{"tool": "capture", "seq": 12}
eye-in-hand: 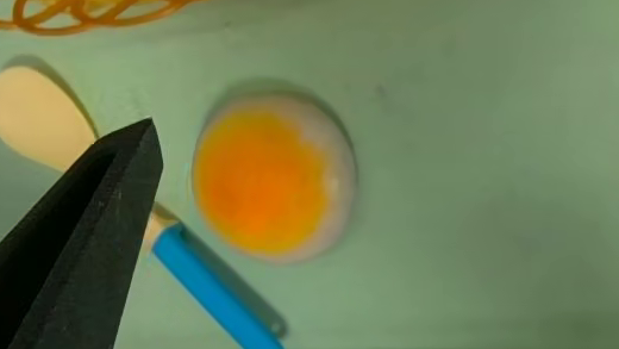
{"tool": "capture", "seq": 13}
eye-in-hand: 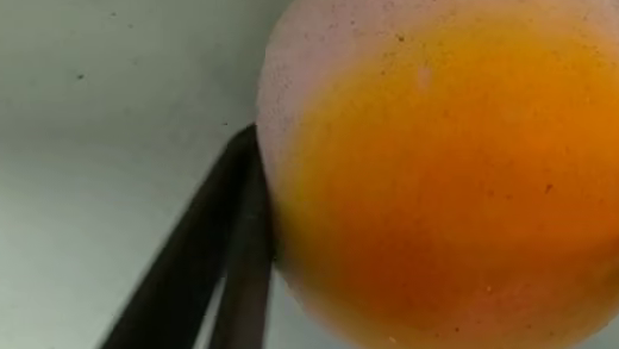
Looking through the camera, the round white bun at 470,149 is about 94 mm away.
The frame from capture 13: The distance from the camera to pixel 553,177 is 94 mm.
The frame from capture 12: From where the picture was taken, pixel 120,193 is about 104 mm away.
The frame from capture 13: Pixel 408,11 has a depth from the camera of 96 mm.
